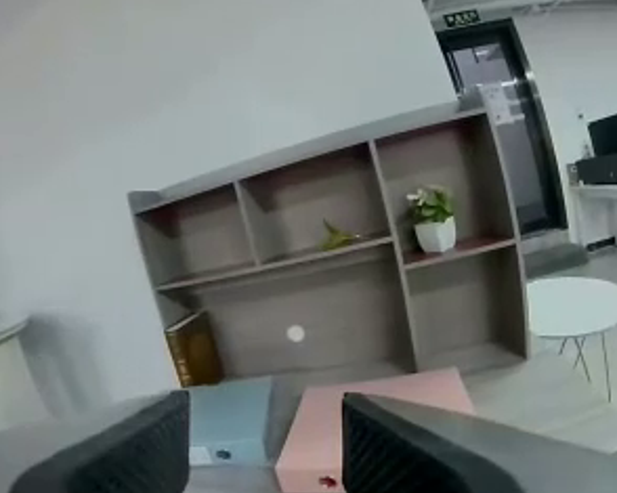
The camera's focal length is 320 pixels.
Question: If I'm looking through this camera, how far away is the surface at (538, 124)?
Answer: Roughly 304.3 cm.

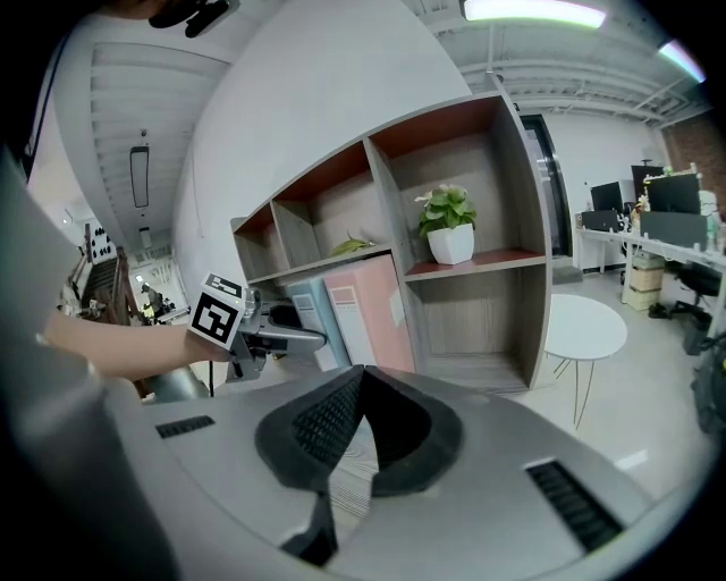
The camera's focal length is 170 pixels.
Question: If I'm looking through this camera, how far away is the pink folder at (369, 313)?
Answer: Roughly 23.5 cm.

